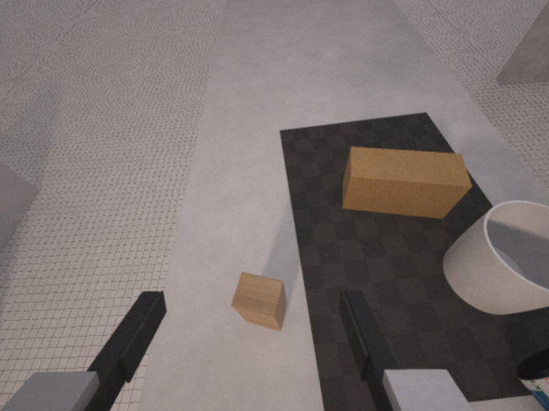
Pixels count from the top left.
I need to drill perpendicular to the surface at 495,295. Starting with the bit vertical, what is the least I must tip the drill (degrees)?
88
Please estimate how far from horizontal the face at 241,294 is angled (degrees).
0
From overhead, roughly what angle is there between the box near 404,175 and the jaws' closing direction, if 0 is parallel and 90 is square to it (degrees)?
10
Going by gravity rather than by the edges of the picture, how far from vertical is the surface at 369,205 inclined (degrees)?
0
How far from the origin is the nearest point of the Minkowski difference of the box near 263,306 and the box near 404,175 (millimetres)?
178
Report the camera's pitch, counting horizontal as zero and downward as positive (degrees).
57
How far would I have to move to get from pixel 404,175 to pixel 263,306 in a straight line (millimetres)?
257
